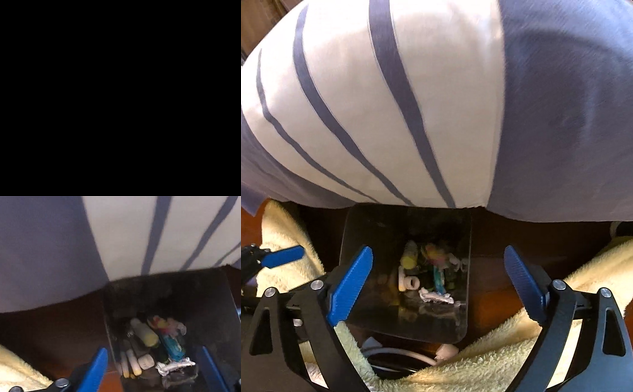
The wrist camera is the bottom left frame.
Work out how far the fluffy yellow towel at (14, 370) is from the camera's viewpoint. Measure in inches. roughly 10.0 inches
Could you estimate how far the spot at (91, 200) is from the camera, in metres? roughly 0.089 metres
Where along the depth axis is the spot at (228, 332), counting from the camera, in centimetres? roughly 21.0 centimetres
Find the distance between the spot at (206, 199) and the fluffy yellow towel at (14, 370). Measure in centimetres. roughly 36.5 centimetres
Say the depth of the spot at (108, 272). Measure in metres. roughly 0.193 metres
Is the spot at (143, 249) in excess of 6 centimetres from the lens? yes
